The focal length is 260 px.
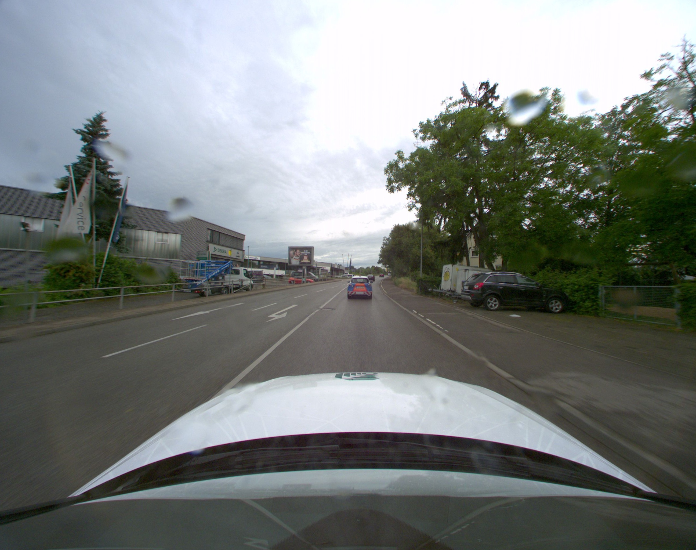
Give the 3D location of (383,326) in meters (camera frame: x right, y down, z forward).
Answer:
(0.91, 1.57, 7.87)

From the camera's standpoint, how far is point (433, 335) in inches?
258

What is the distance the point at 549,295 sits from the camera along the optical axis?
37.2 feet

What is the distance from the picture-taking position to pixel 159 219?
23.0 metres

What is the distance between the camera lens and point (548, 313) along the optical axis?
34.8 ft

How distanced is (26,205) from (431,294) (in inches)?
1190

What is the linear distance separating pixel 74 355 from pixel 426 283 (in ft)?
66.9

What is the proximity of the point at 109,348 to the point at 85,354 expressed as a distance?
1.25 feet

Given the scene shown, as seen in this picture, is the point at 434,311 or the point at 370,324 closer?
the point at 370,324

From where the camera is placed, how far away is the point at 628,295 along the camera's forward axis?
18.1m

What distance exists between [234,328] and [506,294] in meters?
10.9

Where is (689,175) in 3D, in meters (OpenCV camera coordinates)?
(11.89, -3.41, 9.20)

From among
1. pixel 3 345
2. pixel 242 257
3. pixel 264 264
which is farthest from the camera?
pixel 264 264

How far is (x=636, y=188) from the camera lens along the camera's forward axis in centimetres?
1238

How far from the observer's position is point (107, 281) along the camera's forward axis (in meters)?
15.9

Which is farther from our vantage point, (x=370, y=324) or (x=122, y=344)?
(x=370, y=324)

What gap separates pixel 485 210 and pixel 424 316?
684 inches

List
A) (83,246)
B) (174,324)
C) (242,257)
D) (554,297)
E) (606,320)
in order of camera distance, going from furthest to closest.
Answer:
1. (242,257)
2. (83,246)
3. (554,297)
4. (606,320)
5. (174,324)

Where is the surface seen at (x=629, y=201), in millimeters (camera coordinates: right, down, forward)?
(13355, -3433, 12558)

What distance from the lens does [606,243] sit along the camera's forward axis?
39.8 ft

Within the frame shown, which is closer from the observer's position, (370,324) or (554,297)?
(370,324)

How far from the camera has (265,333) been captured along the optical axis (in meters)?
6.76

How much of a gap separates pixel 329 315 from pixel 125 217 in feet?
59.1
